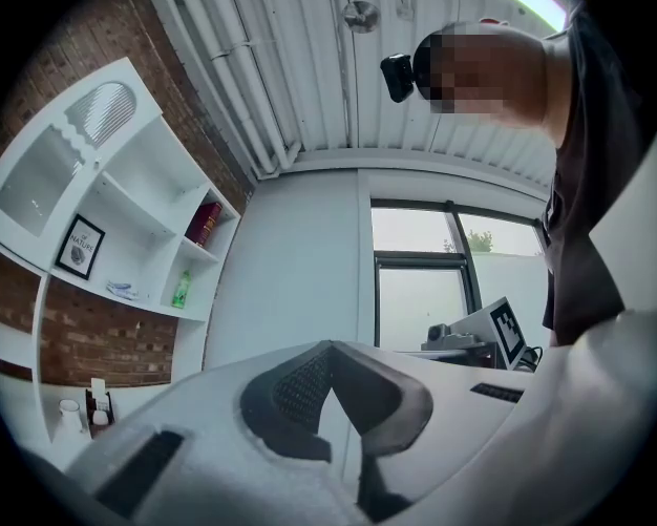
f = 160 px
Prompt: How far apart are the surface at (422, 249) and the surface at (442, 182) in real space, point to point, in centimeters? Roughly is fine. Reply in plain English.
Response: A straight line from the surface at (422, 249) to the surface at (442, 182) would be 72 cm long.

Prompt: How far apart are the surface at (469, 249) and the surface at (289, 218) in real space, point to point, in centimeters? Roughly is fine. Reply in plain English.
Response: A straight line from the surface at (469, 249) to the surface at (289, 218) would be 167 cm long.

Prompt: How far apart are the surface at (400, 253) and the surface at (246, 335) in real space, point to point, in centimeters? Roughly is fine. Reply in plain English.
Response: A straight line from the surface at (400, 253) to the surface at (246, 335) would be 135 cm long.

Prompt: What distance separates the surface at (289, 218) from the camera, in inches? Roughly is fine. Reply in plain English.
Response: The range from the camera to the surface at (289, 218) is 50 in.

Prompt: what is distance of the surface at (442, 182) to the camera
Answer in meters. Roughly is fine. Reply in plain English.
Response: In this image, the depth of the surface at (442, 182) is roughly 1.26 m.

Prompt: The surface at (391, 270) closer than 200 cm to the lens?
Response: Yes

